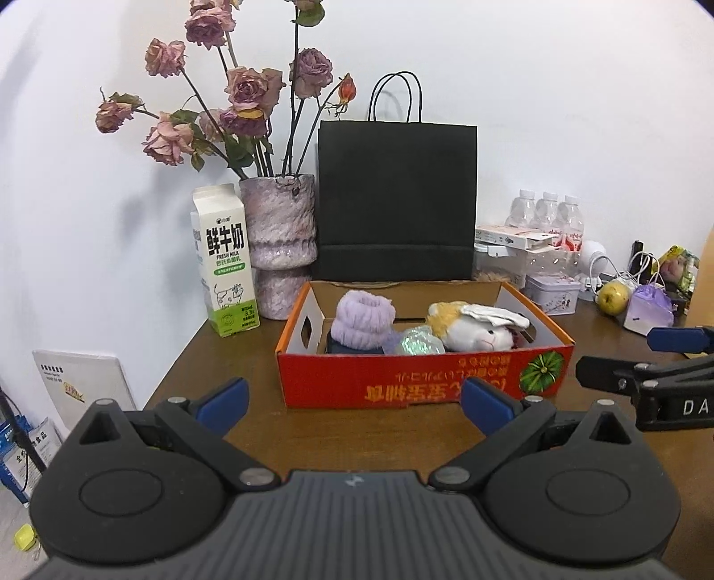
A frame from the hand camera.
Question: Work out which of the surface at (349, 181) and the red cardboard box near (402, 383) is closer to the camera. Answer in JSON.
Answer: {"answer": "red cardboard box near (402, 383)"}

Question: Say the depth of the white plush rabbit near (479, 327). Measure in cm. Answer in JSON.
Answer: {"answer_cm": 37.5}

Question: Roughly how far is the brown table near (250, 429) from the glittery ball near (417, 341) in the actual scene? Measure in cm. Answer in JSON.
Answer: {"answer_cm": 20.1}

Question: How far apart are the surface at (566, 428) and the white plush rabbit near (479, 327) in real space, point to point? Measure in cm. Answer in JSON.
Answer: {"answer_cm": 31.0}

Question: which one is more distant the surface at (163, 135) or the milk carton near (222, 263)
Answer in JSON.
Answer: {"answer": "milk carton near (222, 263)"}

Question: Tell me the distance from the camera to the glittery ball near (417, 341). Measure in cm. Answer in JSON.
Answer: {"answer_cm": 35.8}

